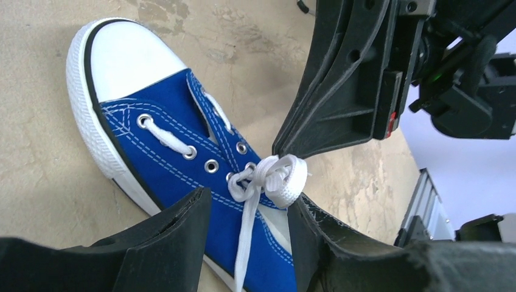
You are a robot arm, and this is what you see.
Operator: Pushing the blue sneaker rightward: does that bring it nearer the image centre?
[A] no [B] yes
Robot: [B]
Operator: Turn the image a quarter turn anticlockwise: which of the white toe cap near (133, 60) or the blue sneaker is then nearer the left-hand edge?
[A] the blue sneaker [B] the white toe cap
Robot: [B]
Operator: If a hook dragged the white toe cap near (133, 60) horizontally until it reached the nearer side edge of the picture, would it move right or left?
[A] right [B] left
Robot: [B]
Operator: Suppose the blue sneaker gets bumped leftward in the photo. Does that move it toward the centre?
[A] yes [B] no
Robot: [B]
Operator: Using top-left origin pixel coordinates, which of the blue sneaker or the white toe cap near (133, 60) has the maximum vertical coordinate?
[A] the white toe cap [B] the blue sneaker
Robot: [B]
